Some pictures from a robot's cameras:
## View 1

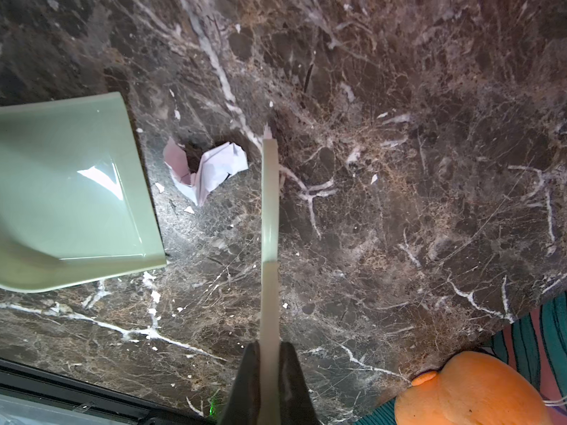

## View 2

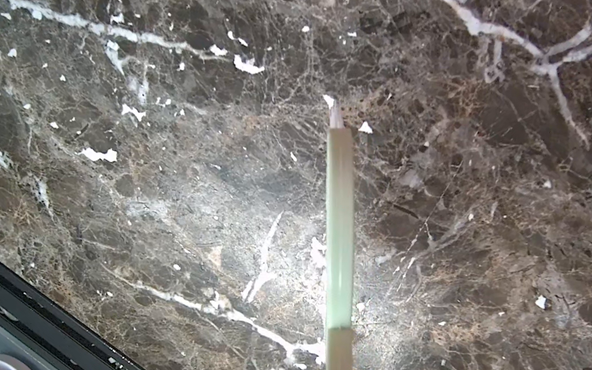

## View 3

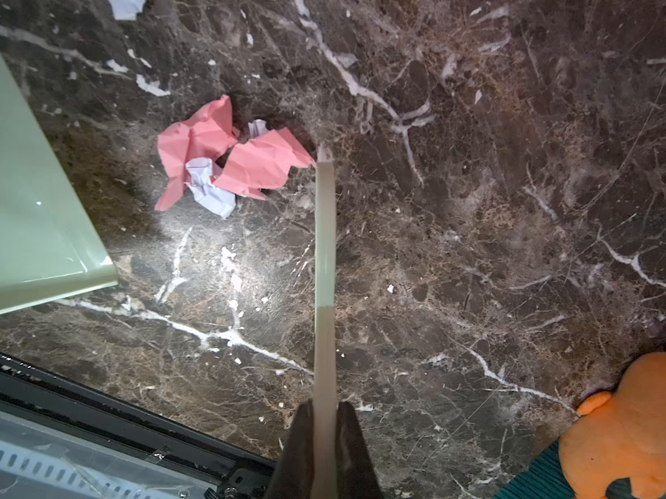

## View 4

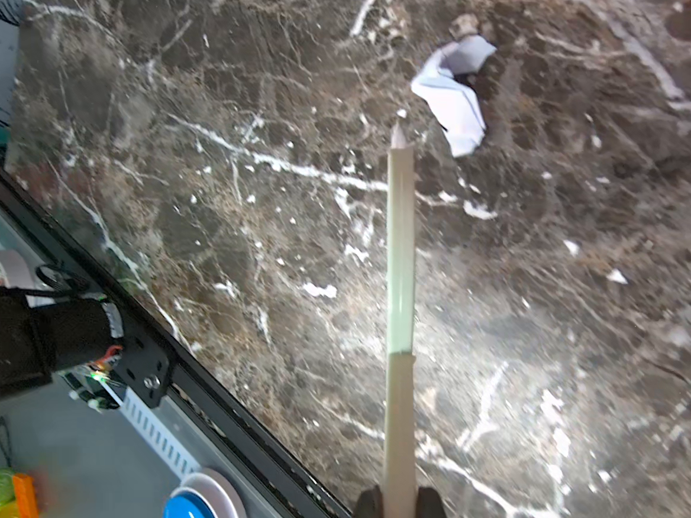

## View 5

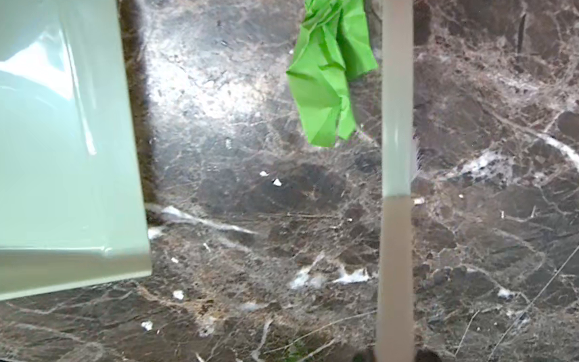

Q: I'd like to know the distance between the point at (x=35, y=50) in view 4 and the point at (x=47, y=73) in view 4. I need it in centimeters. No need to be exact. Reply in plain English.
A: Somewhere around 3 cm.
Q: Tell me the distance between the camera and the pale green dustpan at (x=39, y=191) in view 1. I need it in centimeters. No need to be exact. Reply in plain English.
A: About 17 cm.
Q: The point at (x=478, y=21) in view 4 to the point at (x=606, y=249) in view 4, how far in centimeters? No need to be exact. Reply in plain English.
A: 14 cm or so.
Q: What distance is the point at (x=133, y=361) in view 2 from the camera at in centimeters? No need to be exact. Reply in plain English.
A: That's 33 cm.
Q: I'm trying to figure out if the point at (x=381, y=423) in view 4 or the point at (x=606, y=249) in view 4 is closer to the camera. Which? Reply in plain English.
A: Looks like the point at (x=606, y=249) in view 4.
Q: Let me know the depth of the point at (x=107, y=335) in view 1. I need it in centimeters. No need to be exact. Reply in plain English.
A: 24 cm or so.
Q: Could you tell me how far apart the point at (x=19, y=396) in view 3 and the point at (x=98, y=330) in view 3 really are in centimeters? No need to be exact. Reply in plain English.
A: It comes to 10 cm.
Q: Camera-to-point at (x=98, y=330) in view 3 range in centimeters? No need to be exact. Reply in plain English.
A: That's 23 cm.
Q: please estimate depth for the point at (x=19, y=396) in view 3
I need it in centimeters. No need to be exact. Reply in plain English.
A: It's roughly 24 cm from the lens.
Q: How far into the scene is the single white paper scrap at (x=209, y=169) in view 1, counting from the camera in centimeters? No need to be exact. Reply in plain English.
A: Roughly 18 cm.
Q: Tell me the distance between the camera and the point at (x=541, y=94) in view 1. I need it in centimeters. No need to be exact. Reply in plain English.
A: The camera is 22 cm from the point at (x=541, y=94) in view 1.
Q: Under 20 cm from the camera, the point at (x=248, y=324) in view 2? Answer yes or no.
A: No
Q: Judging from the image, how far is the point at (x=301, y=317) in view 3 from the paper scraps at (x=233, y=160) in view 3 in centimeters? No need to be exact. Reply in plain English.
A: Just about 14 cm.
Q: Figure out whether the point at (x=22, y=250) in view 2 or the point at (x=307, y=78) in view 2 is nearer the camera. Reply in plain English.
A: That would be the point at (x=307, y=78) in view 2.
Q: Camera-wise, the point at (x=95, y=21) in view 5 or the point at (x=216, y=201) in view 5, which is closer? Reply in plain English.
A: The point at (x=95, y=21) in view 5 sits closer.
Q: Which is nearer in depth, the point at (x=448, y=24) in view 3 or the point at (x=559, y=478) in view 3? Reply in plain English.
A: I'd say the point at (x=448, y=24) in view 3.
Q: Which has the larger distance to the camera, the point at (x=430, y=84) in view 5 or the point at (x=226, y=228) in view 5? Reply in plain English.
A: My answer is the point at (x=226, y=228) in view 5.
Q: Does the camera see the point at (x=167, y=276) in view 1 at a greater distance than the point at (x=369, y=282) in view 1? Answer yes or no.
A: No
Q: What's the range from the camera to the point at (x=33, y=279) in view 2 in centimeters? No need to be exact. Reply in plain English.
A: It's 36 cm away.
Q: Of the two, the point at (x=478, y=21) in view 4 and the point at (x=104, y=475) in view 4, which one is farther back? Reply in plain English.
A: Probably the point at (x=104, y=475) in view 4.
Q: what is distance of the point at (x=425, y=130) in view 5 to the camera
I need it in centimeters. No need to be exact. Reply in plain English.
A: Estimated at 21 cm.
